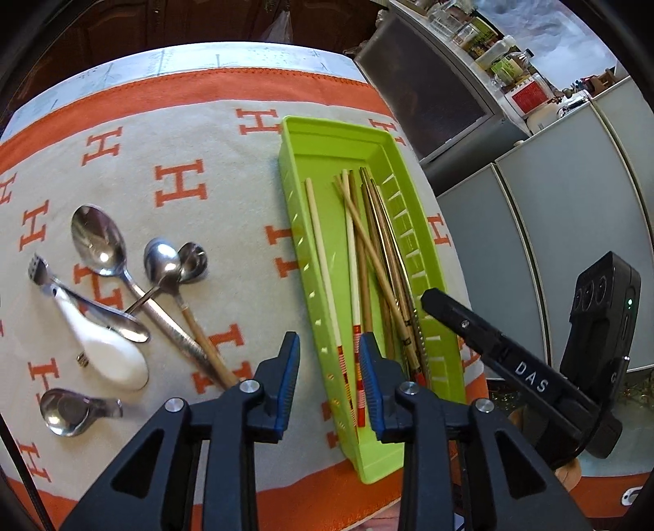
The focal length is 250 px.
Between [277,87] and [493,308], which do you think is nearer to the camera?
[277,87]

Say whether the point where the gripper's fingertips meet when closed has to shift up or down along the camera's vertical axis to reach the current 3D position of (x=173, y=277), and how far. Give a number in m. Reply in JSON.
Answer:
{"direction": "up", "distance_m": 0.034}

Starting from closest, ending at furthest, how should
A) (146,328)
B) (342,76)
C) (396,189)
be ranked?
(146,328), (396,189), (342,76)

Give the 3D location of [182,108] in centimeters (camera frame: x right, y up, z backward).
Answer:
(-15.2, 17.9, -18.9)

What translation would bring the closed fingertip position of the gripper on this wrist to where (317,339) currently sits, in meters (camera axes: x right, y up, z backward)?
(-0.006, -0.012, -0.054)

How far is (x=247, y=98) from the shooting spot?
0.22 metres

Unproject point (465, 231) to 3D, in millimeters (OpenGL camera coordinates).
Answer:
(363, 120, -575)

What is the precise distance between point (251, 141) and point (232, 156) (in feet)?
0.09

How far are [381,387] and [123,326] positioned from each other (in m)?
0.17

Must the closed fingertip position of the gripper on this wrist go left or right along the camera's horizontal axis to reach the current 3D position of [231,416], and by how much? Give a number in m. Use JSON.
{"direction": "left", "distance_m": 0.029}

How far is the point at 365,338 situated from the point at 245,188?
0.16 metres

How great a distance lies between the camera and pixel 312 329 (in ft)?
0.63

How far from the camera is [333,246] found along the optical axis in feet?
0.71

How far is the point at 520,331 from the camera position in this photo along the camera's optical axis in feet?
1.53

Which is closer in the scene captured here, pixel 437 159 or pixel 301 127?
pixel 301 127

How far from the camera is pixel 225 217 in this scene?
7.39 inches

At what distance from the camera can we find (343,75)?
307mm

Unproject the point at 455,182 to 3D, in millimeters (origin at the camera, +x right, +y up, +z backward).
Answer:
(382, 278, -633)

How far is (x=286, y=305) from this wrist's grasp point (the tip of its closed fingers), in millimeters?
70

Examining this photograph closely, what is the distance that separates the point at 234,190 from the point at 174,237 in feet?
0.21

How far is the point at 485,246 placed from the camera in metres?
0.53

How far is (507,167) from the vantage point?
42.8 cm

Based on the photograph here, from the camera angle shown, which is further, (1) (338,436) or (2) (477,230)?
(2) (477,230)

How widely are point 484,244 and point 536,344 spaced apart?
28.3 centimetres

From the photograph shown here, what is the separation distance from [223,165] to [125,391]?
20.5 centimetres

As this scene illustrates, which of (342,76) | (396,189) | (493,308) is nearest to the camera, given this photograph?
(396,189)

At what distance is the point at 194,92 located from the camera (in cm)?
19.8
